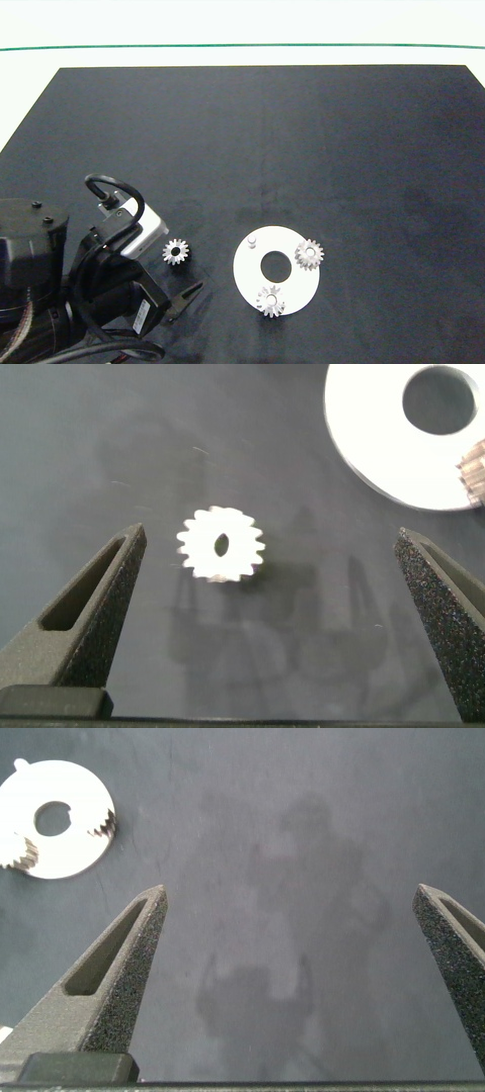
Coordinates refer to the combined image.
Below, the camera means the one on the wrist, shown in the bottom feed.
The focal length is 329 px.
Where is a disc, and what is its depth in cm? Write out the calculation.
Position in the image: (65, 856)
Edges: (1, 786), (104, 850)
Span in the image = √((104 − 1)² + (850 − 786)²) = 121 px
True span ≈ 14.3 cm
Depth = focal length × true span ÷ span in the image = 329 × 14.3 ÷ 121 = 38.9 cm
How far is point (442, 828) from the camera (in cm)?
40.7
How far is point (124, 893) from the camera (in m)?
0.378
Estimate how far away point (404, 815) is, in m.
0.407
